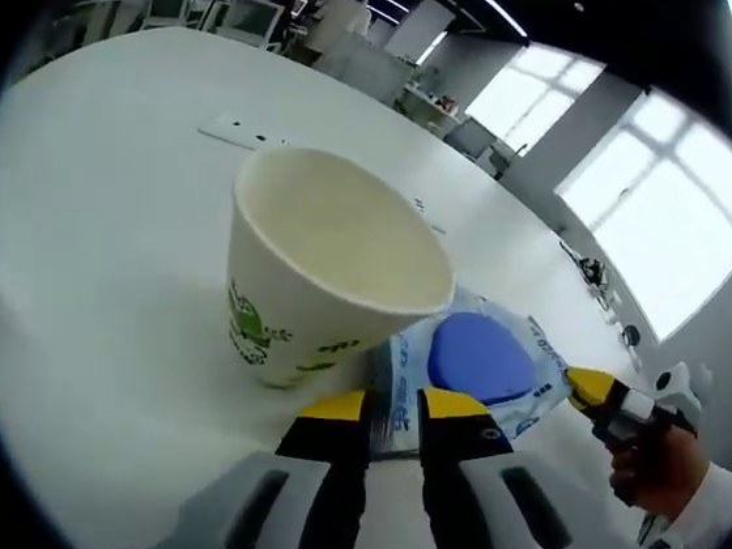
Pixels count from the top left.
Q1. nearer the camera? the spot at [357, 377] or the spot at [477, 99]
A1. The spot at [357, 377]

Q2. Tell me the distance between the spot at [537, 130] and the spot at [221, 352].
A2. 3.55 metres

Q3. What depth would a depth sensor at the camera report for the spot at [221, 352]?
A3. 0.11 metres

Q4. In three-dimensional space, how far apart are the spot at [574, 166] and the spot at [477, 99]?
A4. 2.32 metres

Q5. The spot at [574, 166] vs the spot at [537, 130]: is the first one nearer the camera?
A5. Yes

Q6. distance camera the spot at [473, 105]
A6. 3.50 metres

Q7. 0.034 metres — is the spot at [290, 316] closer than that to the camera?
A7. No

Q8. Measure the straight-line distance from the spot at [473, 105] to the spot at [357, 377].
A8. 4.64 metres

